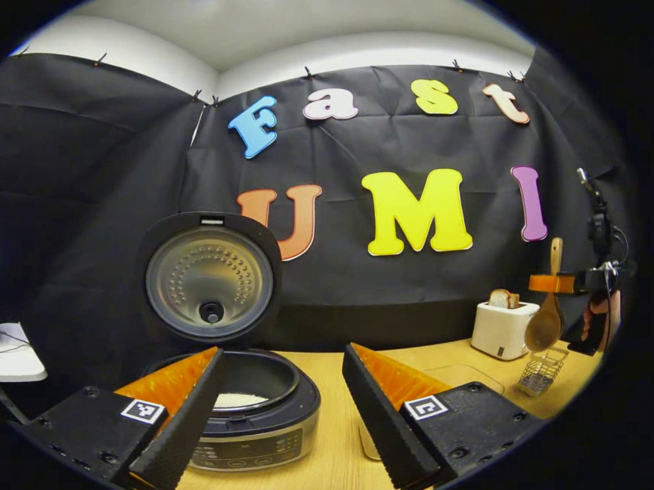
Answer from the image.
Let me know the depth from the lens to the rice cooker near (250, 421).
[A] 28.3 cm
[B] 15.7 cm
B
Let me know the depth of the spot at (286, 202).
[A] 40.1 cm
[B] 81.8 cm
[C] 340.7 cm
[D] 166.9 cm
B
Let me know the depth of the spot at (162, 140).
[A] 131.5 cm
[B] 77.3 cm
B
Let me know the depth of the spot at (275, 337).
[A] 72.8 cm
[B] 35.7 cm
A
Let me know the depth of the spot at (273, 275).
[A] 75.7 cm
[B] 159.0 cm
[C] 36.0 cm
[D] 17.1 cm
C
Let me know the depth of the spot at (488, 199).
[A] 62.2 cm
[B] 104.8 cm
A
